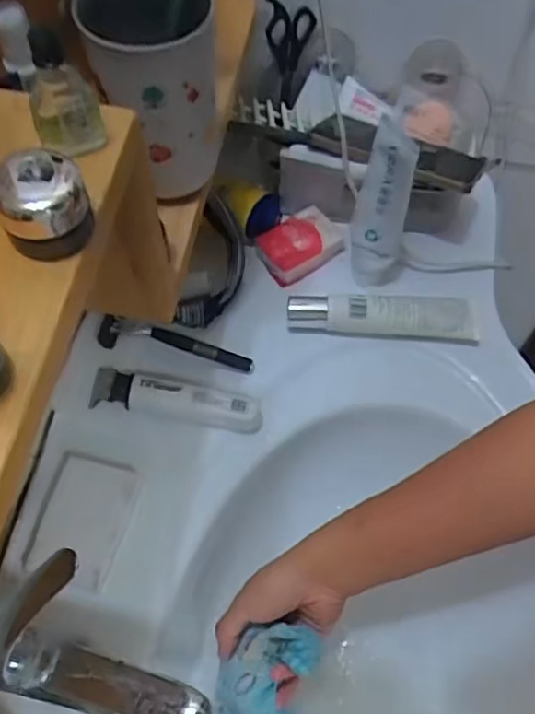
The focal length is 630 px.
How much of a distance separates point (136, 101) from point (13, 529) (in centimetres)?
34.3

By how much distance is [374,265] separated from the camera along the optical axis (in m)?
0.616

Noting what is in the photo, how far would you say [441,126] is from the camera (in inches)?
26.26

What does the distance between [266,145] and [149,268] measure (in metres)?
0.311

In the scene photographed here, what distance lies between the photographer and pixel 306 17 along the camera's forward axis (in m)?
0.644

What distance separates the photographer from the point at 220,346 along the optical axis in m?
0.601

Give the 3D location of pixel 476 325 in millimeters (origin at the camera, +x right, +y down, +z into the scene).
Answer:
(198, -28, 603)

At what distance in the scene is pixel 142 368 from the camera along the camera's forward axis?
582 mm

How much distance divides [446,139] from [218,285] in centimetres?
28.3

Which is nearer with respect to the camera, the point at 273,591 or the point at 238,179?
the point at 273,591

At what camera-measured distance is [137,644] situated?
18.97 inches

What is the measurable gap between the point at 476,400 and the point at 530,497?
21.3 cm

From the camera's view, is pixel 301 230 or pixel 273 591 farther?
pixel 301 230

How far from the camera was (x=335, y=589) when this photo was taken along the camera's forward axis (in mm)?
441

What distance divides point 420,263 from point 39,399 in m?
0.496

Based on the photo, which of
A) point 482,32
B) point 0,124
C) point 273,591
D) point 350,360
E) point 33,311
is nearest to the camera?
point 33,311

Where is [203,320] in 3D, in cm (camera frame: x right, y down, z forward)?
(-6.0, -3.3, 60.4)

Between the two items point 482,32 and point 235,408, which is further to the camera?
point 482,32

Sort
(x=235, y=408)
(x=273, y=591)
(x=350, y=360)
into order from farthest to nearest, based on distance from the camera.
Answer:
1. (x=350, y=360)
2. (x=235, y=408)
3. (x=273, y=591)

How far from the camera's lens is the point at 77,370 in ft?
1.863

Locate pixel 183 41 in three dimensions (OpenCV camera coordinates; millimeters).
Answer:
(-43, -162, 352)

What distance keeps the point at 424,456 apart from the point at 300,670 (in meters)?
0.230

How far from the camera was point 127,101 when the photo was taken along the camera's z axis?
379mm
